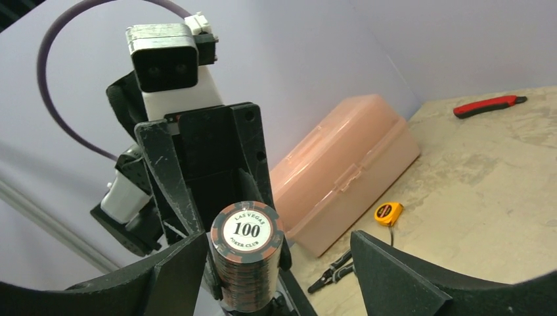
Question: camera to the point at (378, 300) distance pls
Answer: roughly 4.1 inches

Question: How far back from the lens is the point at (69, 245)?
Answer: roughly 29.5 inches

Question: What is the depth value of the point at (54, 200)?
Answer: roughly 29.2 inches

